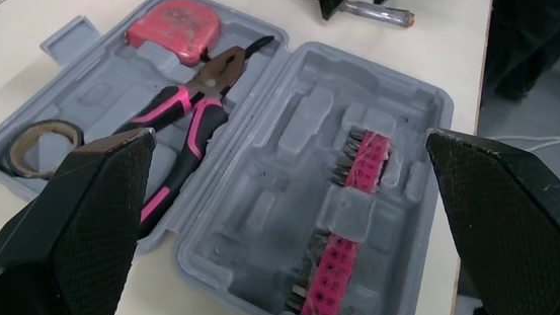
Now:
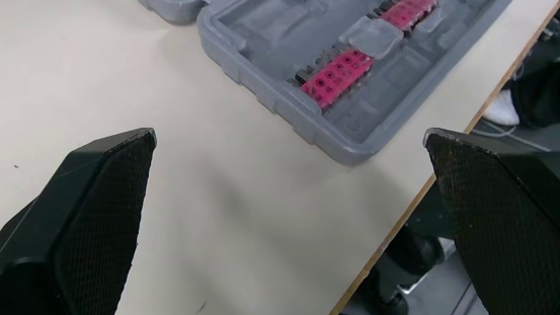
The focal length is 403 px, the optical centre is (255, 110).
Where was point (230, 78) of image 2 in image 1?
[223, 312]
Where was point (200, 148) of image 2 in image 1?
out of view
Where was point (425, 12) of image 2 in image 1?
[384, 161]
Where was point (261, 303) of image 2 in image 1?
out of view
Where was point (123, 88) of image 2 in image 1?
out of view
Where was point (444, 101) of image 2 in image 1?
[430, 256]
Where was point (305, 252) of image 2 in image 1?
out of view
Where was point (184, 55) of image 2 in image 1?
[166, 298]
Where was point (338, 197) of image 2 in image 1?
out of view
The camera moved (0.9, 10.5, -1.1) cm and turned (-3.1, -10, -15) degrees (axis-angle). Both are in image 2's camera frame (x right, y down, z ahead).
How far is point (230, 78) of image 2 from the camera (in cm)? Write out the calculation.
In image 1: (223, 312)
Lens distortion: small
Without the rotation = (223, 312) rotated by (3.1, 10, 15) degrees = (246, 278)
Shift in y = 278 − 78 = 200 px
Pixels from centre = 278 − 110 = 168 px
Depth = (focal length × move down − pixels from centre × move ahead) ÷ shift = (403 × 10.5 − 168 × (-1.1)) ÷ 200 = (4231.5 − (-184.8)) ÷ 200 = 4416.3 ÷ 200 = 22.1 cm
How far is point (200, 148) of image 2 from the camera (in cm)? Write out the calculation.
In image 1: out of view, so can't triangulate
Depth by eye ≈ 19.3 cm
